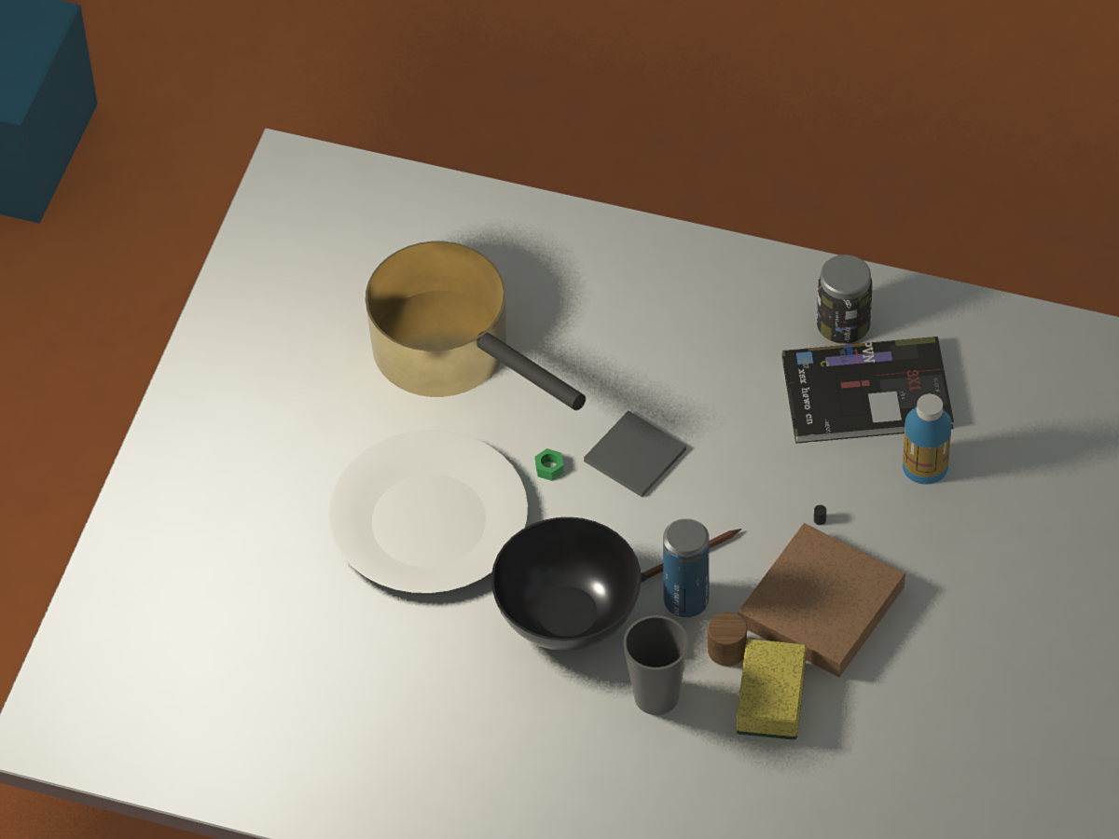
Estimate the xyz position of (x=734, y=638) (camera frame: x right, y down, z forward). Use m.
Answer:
(0.201, 0.252, 4.880)

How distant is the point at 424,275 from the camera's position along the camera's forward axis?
5.22 m

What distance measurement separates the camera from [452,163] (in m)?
6.47

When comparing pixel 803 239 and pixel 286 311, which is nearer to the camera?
pixel 286 311

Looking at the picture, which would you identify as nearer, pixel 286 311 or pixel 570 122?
pixel 286 311

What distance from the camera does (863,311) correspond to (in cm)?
514.3

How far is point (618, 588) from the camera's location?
4955 millimetres

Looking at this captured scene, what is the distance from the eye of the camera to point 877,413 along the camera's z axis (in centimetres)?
510.6

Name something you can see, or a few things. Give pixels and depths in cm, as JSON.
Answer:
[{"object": "cup", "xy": [656, 662], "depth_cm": 488.1}, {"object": "tile", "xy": [635, 453], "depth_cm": 508.7}]

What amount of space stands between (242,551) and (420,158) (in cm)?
156.1

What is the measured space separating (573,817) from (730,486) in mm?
494

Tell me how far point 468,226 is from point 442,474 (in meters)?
0.39

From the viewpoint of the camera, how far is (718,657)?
4903mm

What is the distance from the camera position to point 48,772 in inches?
190.98

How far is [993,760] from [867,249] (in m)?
1.65

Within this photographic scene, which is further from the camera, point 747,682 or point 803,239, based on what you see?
point 803,239

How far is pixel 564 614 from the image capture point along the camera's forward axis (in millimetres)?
4957

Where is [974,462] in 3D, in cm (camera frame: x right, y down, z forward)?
(49.7, 5.2, 507.7)
